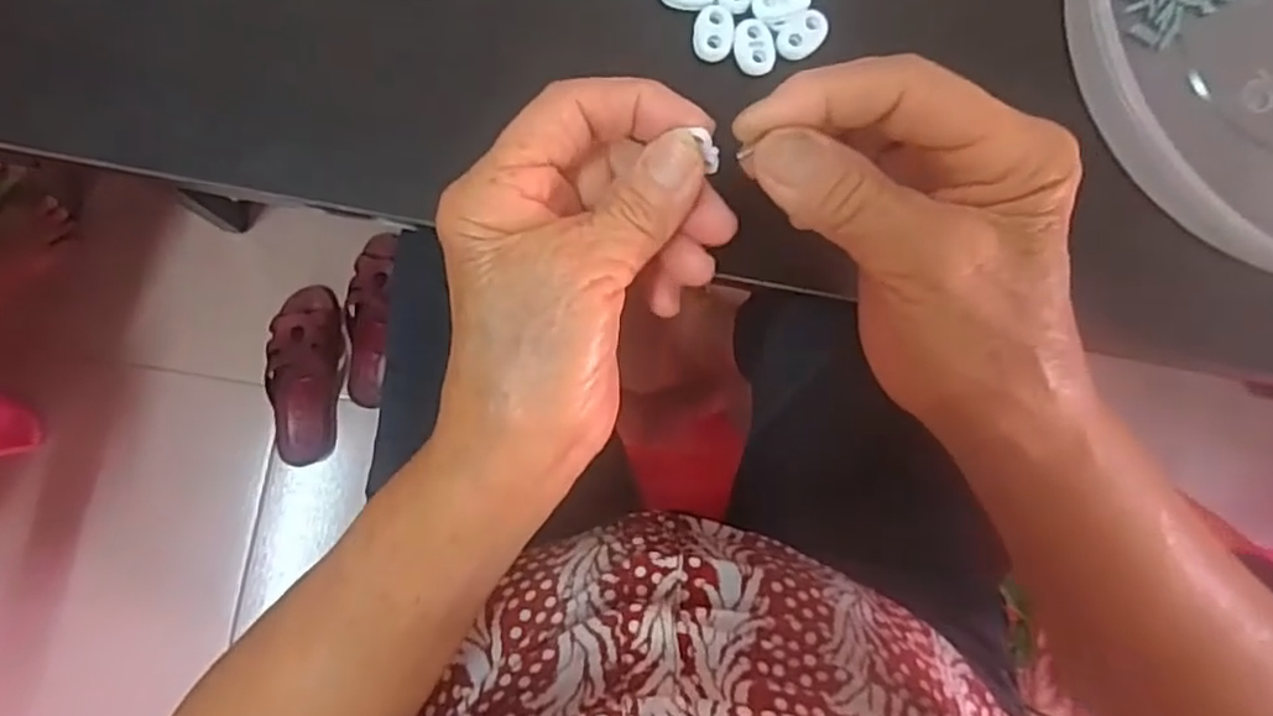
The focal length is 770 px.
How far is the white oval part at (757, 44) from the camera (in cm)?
30.1
